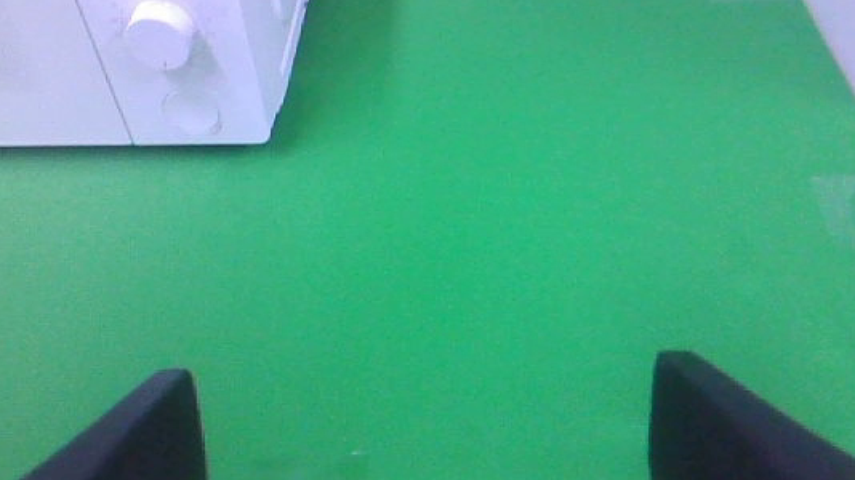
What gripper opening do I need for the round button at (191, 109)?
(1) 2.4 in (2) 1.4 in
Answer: (2)
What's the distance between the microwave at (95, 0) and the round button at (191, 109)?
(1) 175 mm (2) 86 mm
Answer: (2)
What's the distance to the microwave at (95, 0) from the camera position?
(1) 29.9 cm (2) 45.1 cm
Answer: (2)
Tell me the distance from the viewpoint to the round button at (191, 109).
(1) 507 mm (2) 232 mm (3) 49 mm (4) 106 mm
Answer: (1)
